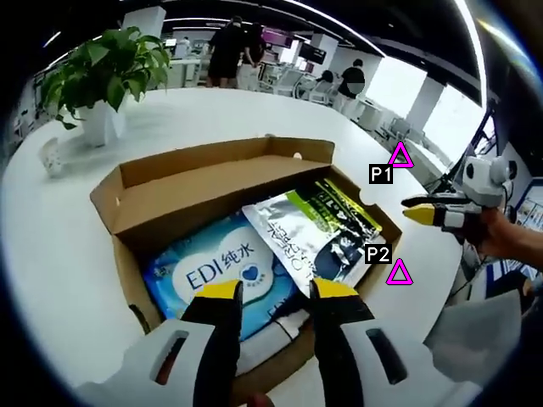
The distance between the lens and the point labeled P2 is 26.8 centimetres.
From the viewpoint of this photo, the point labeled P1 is 344.0 centimetres away.
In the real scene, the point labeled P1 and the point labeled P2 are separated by 433.0 centimetres, point to point.
